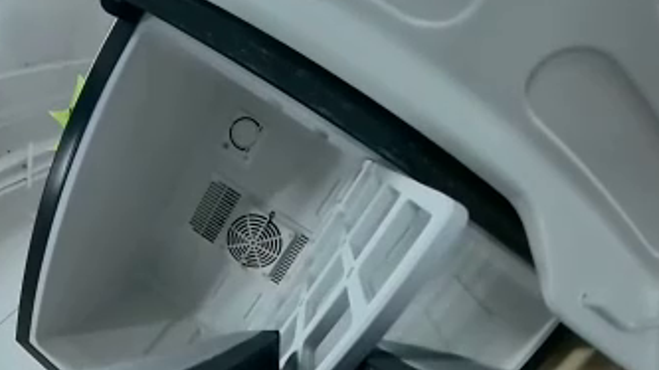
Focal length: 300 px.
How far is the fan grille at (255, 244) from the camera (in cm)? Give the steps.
True size ≈ 8.1 cm
Opposite edges: (255, 214), (255, 268)
Apparent size = 268 - 214 = 54 px
Distance from the camera = focal length * true size / apparent size = 300 * 8.1 / 54 = 45.0 cm
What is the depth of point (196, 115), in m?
0.35
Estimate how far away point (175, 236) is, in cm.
43.0
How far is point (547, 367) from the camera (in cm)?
23.4
